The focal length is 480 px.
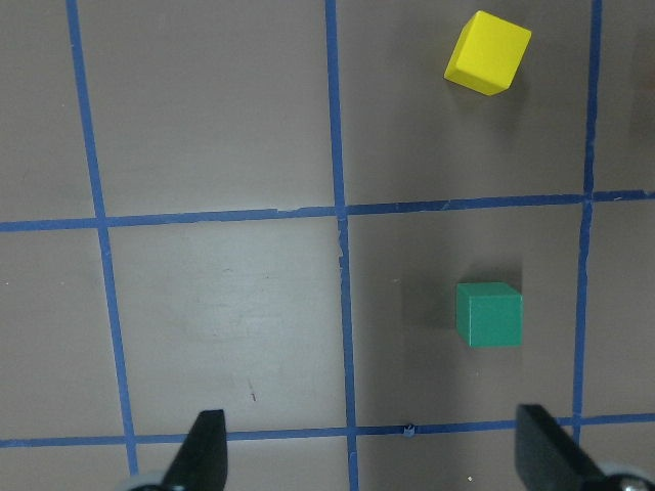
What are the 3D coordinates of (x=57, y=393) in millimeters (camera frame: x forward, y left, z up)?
(525, 306, -164)

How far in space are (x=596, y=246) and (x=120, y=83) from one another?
1.621 feet

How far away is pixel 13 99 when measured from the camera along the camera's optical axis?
1.504ft

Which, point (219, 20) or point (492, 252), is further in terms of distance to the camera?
point (492, 252)

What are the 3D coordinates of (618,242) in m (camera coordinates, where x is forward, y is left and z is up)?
(0.483, -0.286, 0.002)

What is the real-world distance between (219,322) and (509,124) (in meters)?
0.35

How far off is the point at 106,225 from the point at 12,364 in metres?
0.20

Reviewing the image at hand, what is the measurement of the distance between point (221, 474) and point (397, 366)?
396mm

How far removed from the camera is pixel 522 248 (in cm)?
48.4

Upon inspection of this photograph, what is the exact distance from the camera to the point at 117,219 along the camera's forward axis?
48.4cm

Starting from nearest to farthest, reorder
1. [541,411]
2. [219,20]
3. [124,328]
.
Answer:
[541,411] → [219,20] → [124,328]

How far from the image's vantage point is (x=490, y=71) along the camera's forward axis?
1.329 feet

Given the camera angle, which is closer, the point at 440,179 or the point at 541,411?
the point at 541,411

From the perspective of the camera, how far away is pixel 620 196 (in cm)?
47.2

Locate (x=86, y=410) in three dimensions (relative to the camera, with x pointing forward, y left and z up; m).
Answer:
(0.529, 0.276, -0.184)

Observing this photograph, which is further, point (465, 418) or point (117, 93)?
point (465, 418)

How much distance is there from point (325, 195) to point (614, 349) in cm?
34.7

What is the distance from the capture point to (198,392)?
52.2cm

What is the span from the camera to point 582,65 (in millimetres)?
447

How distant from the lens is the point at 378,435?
1.740 feet

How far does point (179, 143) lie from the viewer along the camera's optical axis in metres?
0.47

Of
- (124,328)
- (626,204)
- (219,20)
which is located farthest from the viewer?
(124,328)

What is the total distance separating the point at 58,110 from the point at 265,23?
21.7 cm
